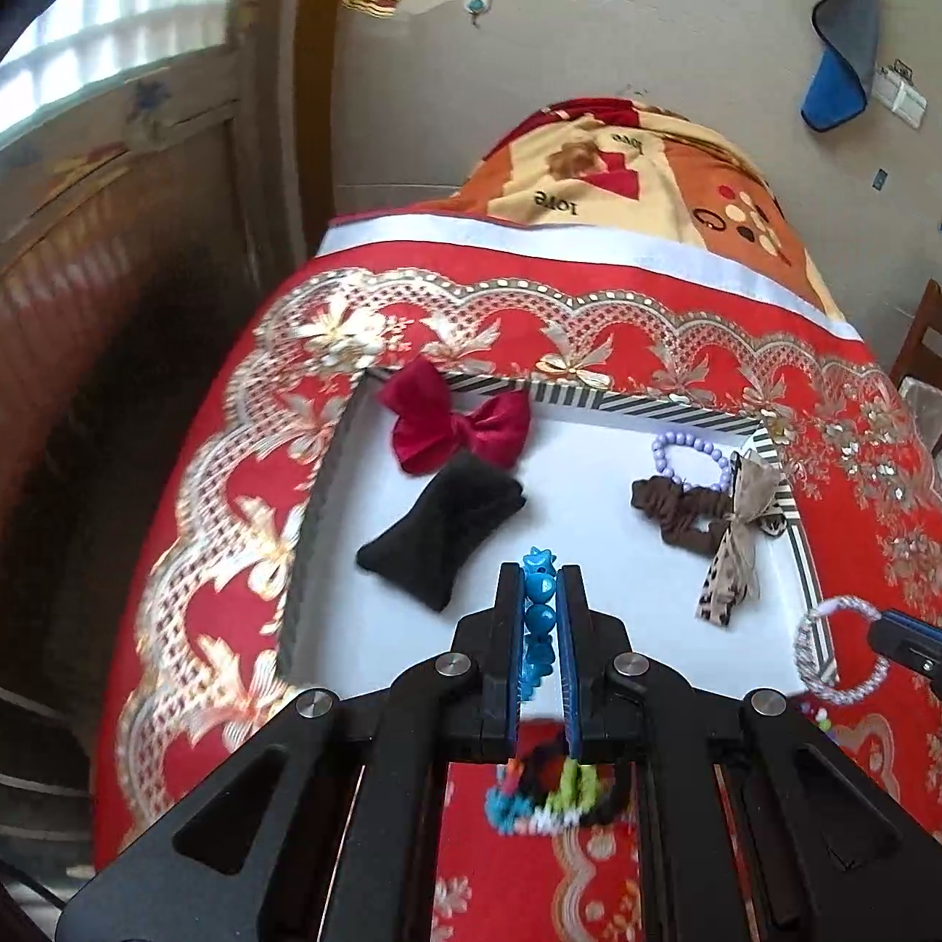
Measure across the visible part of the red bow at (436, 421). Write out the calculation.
True size: about 10.3 cm
Endpoints: (383, 404), (522, 449)
Size in pixels = sqrt((522 - 383)^2 + (449 - 404)^2) = 146 px
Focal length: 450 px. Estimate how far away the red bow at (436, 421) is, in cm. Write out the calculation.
Depth = focal length * true size / size in pixels = 450 * 10.3 / 146 = 31.7 cm
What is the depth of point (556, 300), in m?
0.410
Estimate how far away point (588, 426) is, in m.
0.353
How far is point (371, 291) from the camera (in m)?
0.385
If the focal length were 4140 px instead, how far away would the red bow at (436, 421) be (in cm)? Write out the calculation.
Depth = focal length * true size / size in pixels = 4140 * 10.3 / 146 = 292.1 cm
